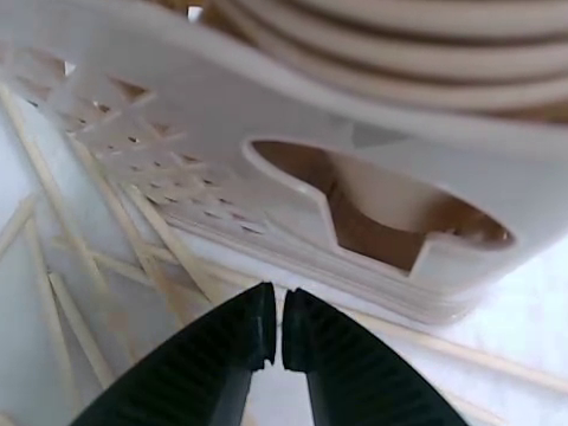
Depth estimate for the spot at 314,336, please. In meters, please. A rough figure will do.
0.12 meters
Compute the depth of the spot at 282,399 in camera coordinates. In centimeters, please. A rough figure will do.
20 centimeters
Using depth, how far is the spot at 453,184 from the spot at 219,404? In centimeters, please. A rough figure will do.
6 centimeters
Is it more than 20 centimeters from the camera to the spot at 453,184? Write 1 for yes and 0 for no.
0
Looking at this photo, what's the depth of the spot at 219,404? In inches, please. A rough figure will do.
4 inches
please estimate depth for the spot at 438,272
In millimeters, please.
135 millimeters
